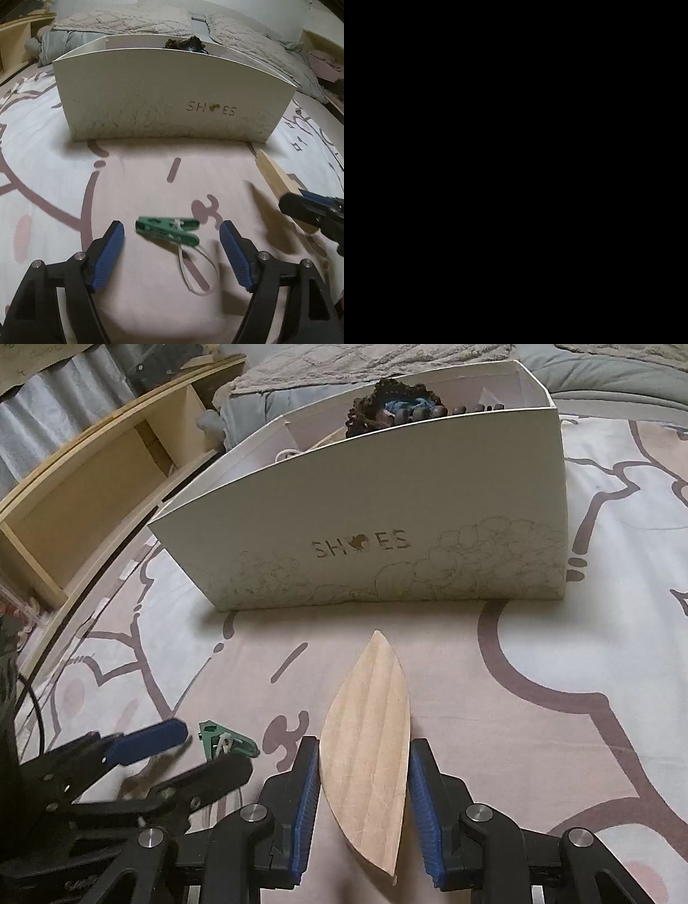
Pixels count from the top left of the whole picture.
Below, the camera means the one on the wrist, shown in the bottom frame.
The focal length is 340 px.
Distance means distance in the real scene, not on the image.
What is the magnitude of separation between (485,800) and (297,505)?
0.592ft

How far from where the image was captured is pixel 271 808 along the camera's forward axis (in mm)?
77

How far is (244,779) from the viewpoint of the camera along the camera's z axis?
14.8 centimetres

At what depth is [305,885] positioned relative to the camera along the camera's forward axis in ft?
0.389

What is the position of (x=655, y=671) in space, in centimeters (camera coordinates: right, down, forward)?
(15.3, 1.8, 11.7)

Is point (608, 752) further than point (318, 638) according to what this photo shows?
No

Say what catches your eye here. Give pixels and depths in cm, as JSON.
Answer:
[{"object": "pink cartoon-print sheet", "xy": [641, 666], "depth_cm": 12.3}]

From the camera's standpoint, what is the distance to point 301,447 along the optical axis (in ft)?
1.404

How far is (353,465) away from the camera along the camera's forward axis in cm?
16.2

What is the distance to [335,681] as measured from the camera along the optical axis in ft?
0.647

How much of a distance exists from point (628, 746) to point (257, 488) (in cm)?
23.4

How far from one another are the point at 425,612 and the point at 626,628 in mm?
123

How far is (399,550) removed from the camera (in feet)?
0.643

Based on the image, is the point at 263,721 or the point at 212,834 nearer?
the point at 212,834

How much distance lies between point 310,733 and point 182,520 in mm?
182

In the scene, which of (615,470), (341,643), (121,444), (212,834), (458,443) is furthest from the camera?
(121,444)

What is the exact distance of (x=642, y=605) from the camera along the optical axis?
14.3 cm

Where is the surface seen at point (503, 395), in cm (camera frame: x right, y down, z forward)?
(16.4, -25.2, 28.4)
